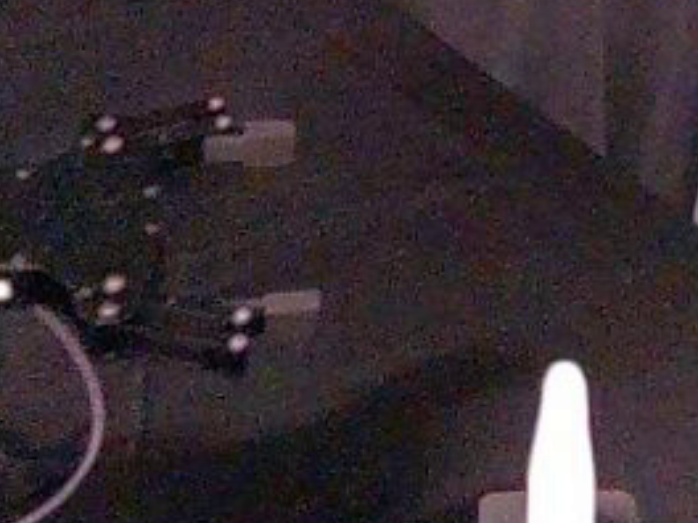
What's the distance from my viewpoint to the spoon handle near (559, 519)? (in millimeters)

approximately 145 mm

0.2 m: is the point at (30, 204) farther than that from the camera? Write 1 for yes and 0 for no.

1

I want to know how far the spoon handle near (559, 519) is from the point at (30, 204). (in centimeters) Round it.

approximately 28 cm

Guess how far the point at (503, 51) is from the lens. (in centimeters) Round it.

approximately 91 cm

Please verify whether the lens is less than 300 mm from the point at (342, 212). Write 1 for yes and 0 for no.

0

